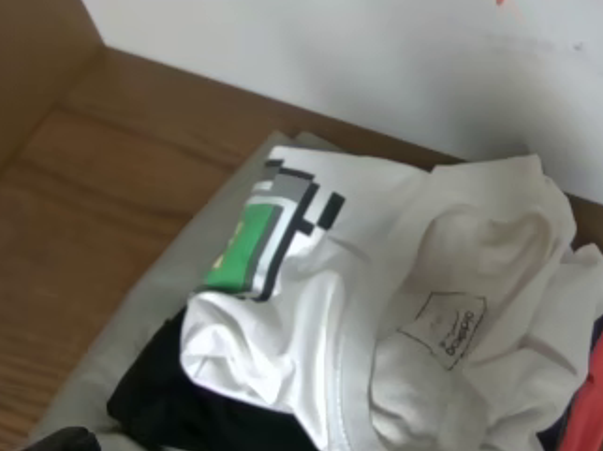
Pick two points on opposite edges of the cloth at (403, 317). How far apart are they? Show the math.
Physical size ≈ 21.9 cm
Edge pixels: (238, 227), (567, 407)
Size in pixels = √((567 - 238)² + (407 - 227)²) = 375 px
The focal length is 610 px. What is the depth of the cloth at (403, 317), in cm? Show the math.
Depth = focal length · physical size / size in pixels = 610 · 21.9 / 375 = 35.6 cm
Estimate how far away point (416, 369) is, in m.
0.322
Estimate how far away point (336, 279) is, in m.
0.327
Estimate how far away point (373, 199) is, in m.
0.382
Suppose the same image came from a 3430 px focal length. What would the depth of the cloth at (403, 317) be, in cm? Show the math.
Depth = focal length · physical size / size in pixels = 3430 · 21.9 / 375 = 200.3 cm
